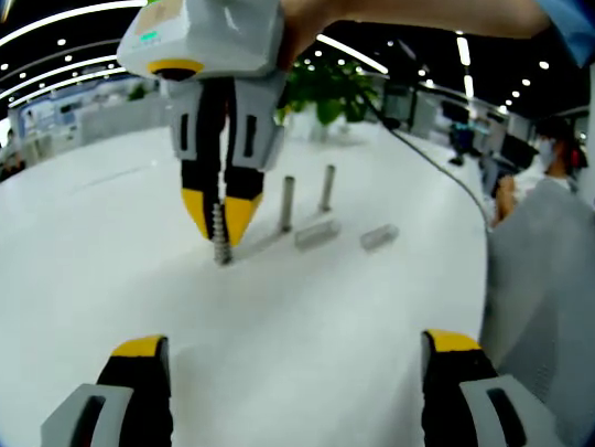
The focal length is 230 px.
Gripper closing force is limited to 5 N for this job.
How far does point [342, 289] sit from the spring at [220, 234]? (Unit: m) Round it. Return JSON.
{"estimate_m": 0.11}

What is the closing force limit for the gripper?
5 N

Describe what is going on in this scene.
A second gripper, held by a person's hand, is pinching a small ridged metal piece above a white table. Nearby are two upright grey rods and two short pale pieces lying down. The background is a large indoor space with strip lights, a green plant and people off to the right.

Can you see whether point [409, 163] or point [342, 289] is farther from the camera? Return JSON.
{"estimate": "point [409, 163]"}

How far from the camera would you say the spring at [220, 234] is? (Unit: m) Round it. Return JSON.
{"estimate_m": 0.18}

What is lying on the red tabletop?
The tabletop is white, not red; two short pale pieces lie on it.

